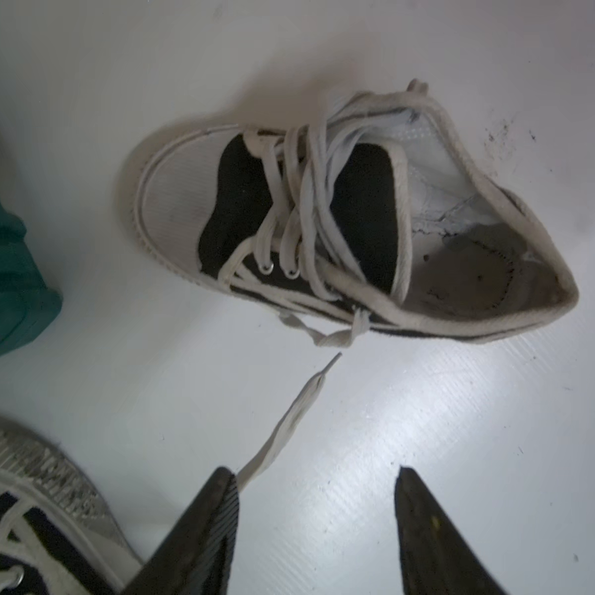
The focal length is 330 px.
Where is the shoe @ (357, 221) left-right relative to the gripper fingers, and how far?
18 mm right.
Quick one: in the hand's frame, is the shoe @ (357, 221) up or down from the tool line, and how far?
51 mm up.
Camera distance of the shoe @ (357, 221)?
142 mm.
